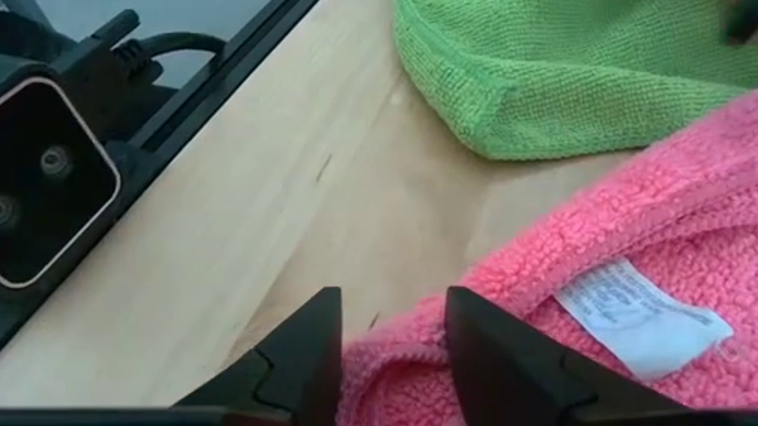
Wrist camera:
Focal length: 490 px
(1) Say whether the arm needs to shift left or right to align with the white label at column 653, row 330.
Solution: Compared with the jaws, the white label at column 653, row 330 is off to the right.
(2) Say whether the arm needs to shift left or right to align with the pink cloth at column 716, row 209.
Solution: Compared with the jaws, the pink cloth at column 716, row 209 is off to the right.
(3) Along the direction of approach, how far does the pink cloth at column 716, row 209 lie ahead of the tips?
Solution: The pink cloth at column 716, row 209 lies ahead of the gripper tips, along the gripper axis, by 0.5 inches.
(4) The white label at column 653, row 330: how far above or below the gripper axis, as the wrist camera sees it?
Solution: The gripper's vertical error to the white label at column 653, row 330, expressed in its own frame, is 0.1 inches down.
